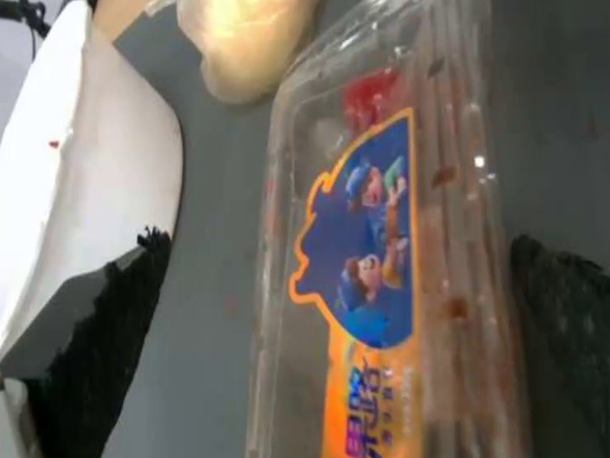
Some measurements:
1. what is distance between pixel (126, 207) and pixel (599, 317)
In cm, please. Number only.
26.8
2. what is distance between pixel (576, 123) and pixel (41, 435)
In cm, please. Number only.
16.9
3. what is distance between pixel (194, 370) and pixel (274, 12)
In cm, please. Number only.
17.3
4. How much more distant from the viewpoint is pixel (194, 370) than pixel (41, 435)? In cm, please. Number only.
18.8
5. Would you say pixel (576, 123) is behind pixel (102, 220), depth-wise, from the camera's view? Answer yes or no.
no
6. Depth estimate for pixel (126, 207), please. In cm, please. Number only.
27.7
7. Given 30 centimeters, is pixel (274, 12) nearer the camera than that? Answer yes or no.
yes
8. Pixel (599, 317) — depth? In cm, please. Number only.
8.6
